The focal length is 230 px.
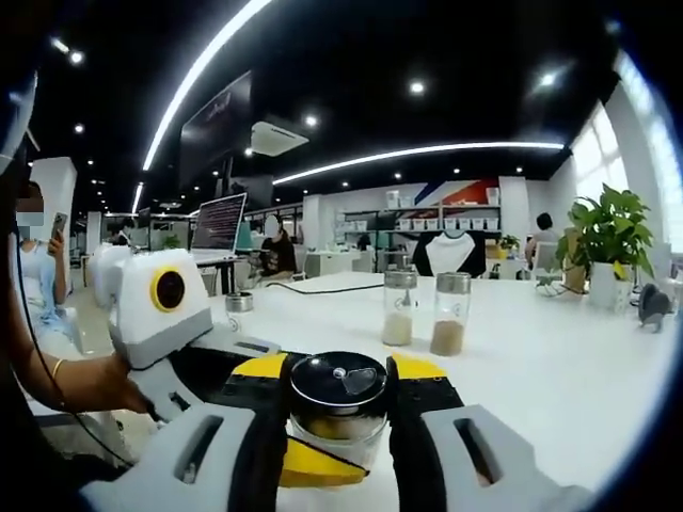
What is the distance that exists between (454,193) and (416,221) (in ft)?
3.787

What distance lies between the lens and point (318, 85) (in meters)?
2.213

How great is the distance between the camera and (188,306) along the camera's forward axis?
0.119m

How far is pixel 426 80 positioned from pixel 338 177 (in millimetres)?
3759

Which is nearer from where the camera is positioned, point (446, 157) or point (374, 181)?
point (446, 157)

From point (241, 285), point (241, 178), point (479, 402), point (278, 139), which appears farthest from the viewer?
point (278, 139)

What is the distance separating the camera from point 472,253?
40.68 inches

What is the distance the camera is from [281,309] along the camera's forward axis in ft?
1.791

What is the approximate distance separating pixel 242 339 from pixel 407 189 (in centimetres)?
578.3

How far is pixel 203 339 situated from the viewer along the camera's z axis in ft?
0.428

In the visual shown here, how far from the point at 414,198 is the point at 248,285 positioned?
4498 millimetres

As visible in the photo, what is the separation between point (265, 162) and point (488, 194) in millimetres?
4928

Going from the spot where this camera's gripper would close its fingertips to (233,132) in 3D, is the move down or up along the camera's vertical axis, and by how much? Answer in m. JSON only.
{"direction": "up", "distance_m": 0.501}

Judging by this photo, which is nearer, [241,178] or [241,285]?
[241,178]

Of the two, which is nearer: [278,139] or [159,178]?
[278,139]

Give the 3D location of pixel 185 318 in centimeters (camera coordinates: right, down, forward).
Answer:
(-9.9, 4.0, 11.6)

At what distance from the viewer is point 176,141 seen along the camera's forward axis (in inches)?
109.48

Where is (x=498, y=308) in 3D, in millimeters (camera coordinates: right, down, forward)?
(424, 143, 481)

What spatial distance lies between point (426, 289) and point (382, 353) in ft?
1.765

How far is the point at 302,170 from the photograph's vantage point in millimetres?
4993

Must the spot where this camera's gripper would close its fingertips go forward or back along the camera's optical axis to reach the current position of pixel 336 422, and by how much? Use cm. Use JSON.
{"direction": "back", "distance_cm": 5.5}

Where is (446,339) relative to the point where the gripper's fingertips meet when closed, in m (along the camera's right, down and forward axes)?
(0.145, 0.068, 0.160)

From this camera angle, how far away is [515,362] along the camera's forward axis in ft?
0.736

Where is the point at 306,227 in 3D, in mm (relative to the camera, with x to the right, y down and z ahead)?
(-834, -700, 5601)

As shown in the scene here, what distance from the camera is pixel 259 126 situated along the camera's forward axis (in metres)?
2.543

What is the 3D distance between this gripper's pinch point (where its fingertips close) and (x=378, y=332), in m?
0.298

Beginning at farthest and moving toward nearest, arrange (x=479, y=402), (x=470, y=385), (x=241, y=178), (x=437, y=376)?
1. (x=241, y=178)
2. (x=470, y=385)
3. (x=479, y=402)
4. (x=437, y=376)
